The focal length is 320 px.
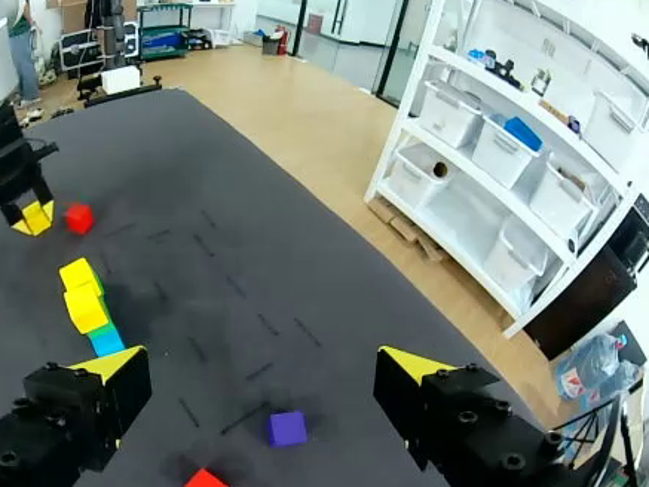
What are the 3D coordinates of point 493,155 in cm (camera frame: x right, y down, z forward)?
(75.0, -37.4, 119.0)

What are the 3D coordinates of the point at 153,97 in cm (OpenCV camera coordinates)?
(-43.3, -39.0, 67.0)

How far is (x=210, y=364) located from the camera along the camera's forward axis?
29.7cm

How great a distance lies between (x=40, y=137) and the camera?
1.513 feet

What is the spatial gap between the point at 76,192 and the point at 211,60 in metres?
3.339

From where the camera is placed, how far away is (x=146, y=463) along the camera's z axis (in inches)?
8.02

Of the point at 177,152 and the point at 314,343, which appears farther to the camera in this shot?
the point at 177,152

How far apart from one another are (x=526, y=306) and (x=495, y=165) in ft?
2.386

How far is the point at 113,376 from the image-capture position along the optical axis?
7.0cm

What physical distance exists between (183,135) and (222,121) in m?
0.111

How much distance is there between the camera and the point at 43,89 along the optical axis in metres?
1.844

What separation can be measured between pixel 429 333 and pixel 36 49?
148.20 inches

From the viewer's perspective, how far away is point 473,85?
4.771 ft

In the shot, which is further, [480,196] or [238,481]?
[480,196]

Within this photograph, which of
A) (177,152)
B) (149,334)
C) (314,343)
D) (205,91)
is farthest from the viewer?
(205,91)

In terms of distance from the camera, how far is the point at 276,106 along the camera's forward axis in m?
2.403

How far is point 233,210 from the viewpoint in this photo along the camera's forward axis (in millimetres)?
463

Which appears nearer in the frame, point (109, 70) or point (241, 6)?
point (109, 70)

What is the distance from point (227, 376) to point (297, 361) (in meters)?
0.078

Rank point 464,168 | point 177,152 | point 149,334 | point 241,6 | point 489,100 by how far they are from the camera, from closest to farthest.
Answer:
point 149,334 < point 177,152 < point 464,168 < point 489,100 < point 241,6

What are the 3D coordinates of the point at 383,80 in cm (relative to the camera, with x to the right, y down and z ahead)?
(69.6, -173.3, 303.4)

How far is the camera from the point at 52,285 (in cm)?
28.3

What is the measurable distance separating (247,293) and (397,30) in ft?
10.627
